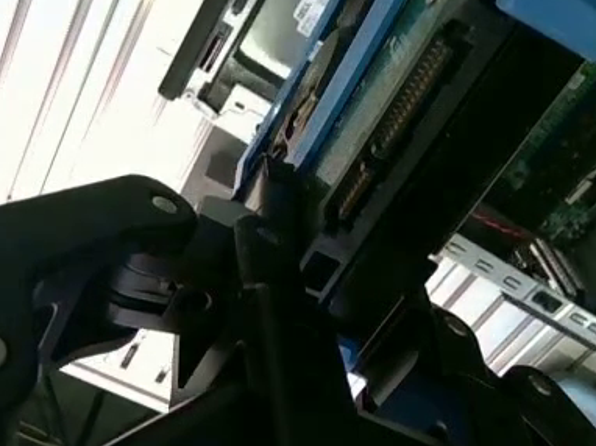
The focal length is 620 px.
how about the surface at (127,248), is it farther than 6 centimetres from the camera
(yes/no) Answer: Yes
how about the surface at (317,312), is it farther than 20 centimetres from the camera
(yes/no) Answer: No
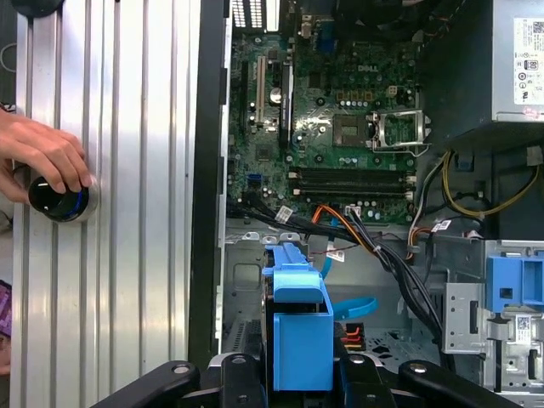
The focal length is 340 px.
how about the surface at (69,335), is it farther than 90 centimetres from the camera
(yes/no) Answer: No
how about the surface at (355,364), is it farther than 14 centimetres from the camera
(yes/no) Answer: No
